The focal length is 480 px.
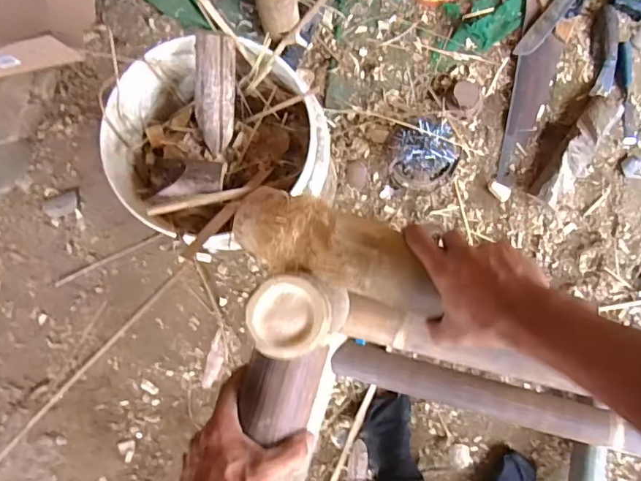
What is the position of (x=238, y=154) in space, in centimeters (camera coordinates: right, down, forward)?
(-11.8, -13.5, 77.4)

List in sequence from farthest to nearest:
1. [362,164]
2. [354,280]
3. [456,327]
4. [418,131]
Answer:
[362,164] → [418,131] → [354,280] → [456,327]

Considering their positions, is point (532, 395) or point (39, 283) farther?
point (39, 283)

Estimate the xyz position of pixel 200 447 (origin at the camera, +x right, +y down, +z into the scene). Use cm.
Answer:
(-9.8, 17.9, 45.1)

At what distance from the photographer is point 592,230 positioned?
37.63 inches

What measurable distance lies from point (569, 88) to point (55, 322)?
119.9 cm

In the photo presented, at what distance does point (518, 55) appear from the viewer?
976 mm

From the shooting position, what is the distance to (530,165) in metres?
0.971

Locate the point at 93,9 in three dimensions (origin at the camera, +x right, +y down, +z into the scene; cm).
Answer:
(-46.4, -49.2, 110.4)

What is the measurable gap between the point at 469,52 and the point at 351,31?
0.870 feet

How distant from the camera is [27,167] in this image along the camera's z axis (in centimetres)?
111.8

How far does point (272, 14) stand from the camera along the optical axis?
3.060 ft

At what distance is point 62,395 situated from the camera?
110.2 centimetres

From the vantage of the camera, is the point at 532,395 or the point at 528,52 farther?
the point at 528,52

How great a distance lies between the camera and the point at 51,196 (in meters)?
1.125

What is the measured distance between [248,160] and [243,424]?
0.428m

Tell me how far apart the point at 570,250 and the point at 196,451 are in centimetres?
84.5

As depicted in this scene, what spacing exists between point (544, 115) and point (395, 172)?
35.4 centimetres

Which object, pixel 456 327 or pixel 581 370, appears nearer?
pixel 581 370

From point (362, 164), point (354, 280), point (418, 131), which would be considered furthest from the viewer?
point (362, 164)

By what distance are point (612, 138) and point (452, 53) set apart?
40.5 centimetres

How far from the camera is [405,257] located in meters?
0.439

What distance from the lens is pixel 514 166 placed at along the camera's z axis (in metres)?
0.977
